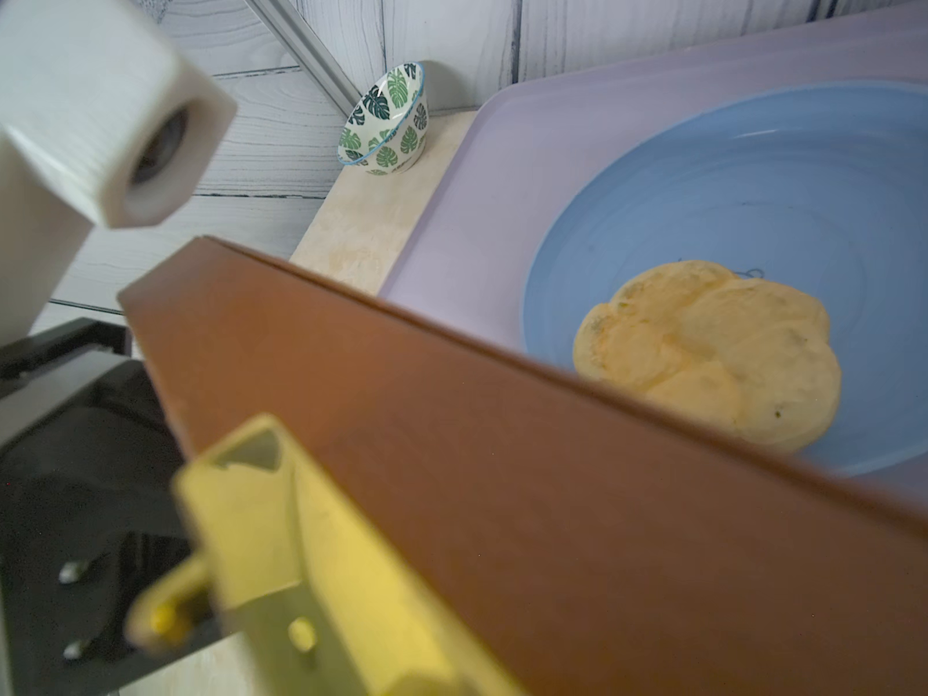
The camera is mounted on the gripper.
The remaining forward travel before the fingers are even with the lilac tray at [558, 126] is 30.6 cm.
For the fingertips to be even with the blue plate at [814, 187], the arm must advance 14.7 cm.
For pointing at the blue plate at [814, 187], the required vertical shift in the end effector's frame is up.
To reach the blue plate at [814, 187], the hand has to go right.
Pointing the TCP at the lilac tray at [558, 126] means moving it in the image up.
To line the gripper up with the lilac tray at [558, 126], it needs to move 11.4 cm right.
